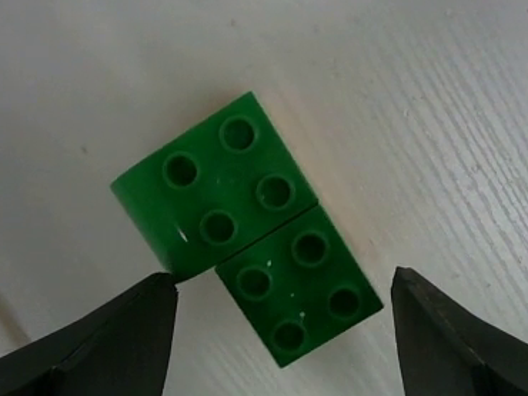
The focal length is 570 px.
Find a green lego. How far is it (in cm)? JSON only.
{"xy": [297, 283], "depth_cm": 14.1}
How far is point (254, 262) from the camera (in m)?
0.14
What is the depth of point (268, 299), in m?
0.14
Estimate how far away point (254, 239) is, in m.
0.14
